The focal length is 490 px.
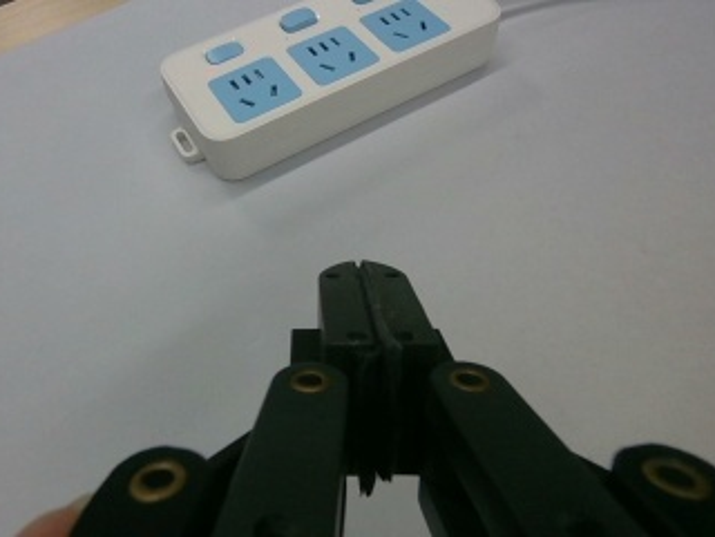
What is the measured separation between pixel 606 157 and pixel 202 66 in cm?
20.1

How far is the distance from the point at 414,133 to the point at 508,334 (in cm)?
11.3

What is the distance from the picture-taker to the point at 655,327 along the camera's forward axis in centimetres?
20.0

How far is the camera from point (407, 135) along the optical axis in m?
0.248

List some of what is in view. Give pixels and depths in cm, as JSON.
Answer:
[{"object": "strip", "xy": [336, 79], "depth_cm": 22.2}]

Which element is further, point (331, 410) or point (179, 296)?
point (179, 296)

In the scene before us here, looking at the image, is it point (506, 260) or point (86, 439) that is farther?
point (506, 260)

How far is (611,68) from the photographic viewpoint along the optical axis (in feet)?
0.924

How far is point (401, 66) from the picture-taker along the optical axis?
0.231 meters

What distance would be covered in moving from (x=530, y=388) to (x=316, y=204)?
11.9 centimetres

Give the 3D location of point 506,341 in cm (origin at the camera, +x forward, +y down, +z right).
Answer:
(19.5, 2.8, 5.8)

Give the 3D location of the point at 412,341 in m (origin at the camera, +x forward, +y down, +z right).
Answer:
(0.081, 0.012, 0.009)

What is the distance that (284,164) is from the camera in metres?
0.237

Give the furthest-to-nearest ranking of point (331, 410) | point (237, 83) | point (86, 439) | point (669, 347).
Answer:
point (237, 83), point (669, 347), point (86, 439), point (331, 410)

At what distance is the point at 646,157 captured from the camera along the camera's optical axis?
0.807 ft

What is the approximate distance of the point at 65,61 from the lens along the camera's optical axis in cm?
27.6

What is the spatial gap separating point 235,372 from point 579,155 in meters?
0.192

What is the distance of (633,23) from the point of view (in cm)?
30.6
